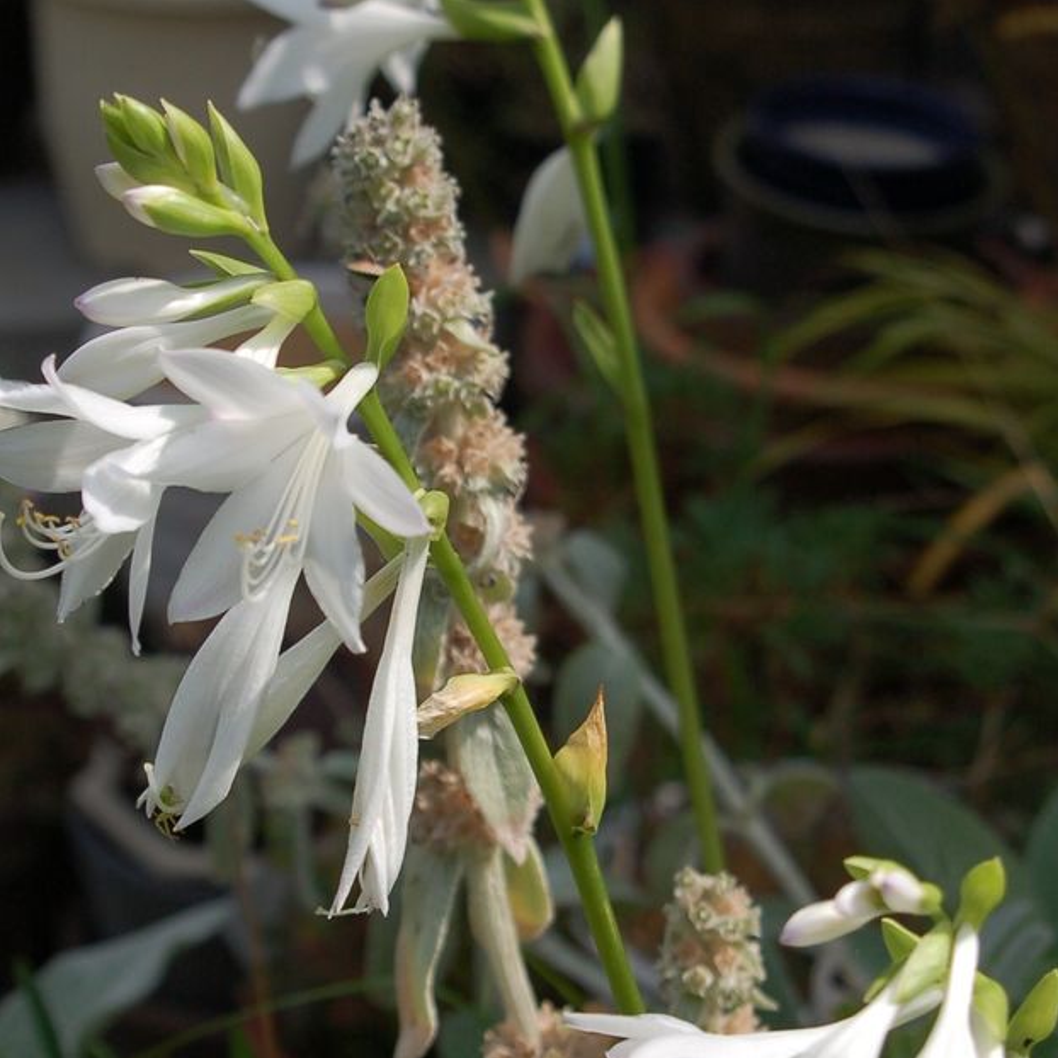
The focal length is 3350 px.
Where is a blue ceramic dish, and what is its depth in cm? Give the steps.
Pixel: (866, 148)
Endpoints: (740, 128), (985, 167)
Apparent size = √((985 - 740)² + (167 - 128)²) = 248 px
Actual size ≈ 15.2 cm
Distance = focal length × actual size / apparent size = 3350 × 15.2 / 248 = 205.3 cm
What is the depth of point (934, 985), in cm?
94.6
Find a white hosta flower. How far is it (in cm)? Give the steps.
Pixel: (255, 546)
Endpoints: (181, 827), (291, 378)
Apparent size = √((291 - 181)² + (827 - 378)²) = 462 px
Actual size ≈ 13.3 cm
Distance = focal length × actual size / apparent size = 3350 × 13.3 / 462 = 96.4 cm
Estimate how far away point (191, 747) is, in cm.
97.4
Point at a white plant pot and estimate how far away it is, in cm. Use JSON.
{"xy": [150, 67], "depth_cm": 243.2}
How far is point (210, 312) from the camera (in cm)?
98.1
